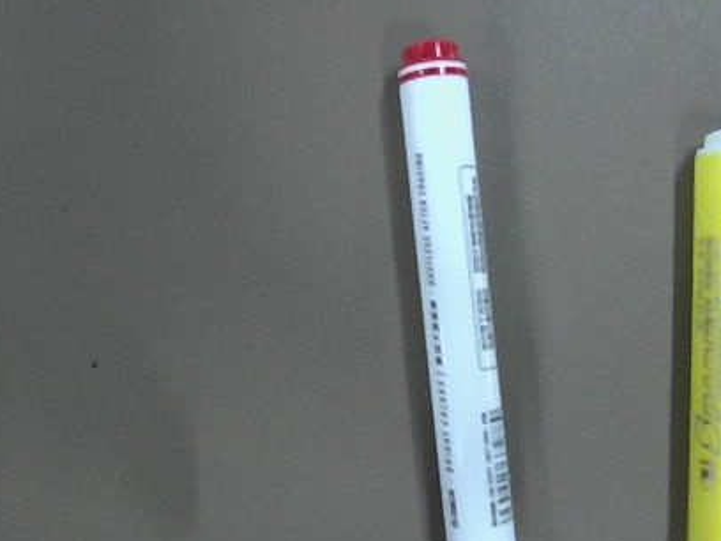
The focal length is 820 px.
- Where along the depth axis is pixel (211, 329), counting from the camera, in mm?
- approx. 192 mm
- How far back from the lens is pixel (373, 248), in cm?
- approx. 19.3 cm
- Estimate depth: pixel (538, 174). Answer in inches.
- approx. 7.6 in
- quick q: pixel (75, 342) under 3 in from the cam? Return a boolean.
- false
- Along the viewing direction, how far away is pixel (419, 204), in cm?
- approx. 18.4 cm
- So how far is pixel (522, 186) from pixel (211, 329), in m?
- approx. 0.080 m
